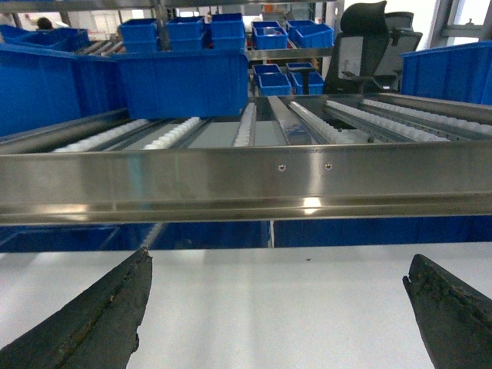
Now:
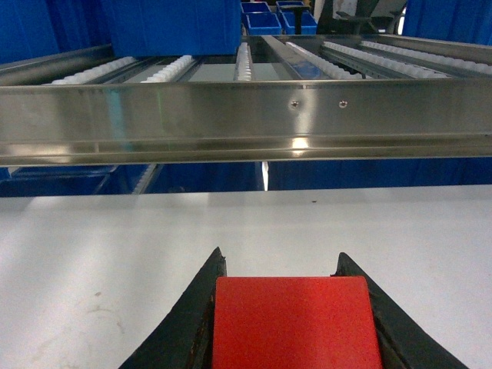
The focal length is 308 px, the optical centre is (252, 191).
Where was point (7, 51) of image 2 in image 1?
[34, 119]
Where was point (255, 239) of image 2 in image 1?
[247, 298]
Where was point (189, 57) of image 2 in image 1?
[197, 118]
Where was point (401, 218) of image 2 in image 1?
[397, 278]
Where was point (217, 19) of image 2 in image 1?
[223, 85]
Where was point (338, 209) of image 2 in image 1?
[332, 267]
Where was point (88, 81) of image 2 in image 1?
[101, 143]
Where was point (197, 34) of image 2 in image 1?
[205, 98]
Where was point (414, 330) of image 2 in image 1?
on the gripper
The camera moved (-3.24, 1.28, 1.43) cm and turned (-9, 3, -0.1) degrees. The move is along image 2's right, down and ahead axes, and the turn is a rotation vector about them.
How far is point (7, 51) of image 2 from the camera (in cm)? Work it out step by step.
In image 1: (34, 119)
Lens distortion: small
With the camera's turn undone = (34, 119) rotated by (9, -3, 0.1) degrees = (-4, 61)
Parallax in x = -4 - 7 = -11 px
Pixels from centre = -4 - 252 = -256 px
Depth = (focal length * move right - pixels from centre * move ahead) / parallax = (308 * (-3.24) - (-256) * 1.43) / (-11) = (-997.92 - (-366.08)) / (-11) = -631.84 / (-11) = 57.4 cm
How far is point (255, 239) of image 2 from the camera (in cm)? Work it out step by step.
In image 1: (247, 298)
Lens distortion: small
With the camera's turn undone = (247, 298) rotated by (9, -3, 0.1) degrees = (231, 246)
Parallax in x = 231 - 255 = -24 px
Pixels from centre = 231 - 252 = -21 px
Depth = (focal length * move right - pixels from centre * move ahead) / parallax = (308 * (-3.24) - (-21) * 1.43) / (-24) = (-997.92 - (-30.03)) / (-24) = -967.89 / (-24) = 40.3 cm
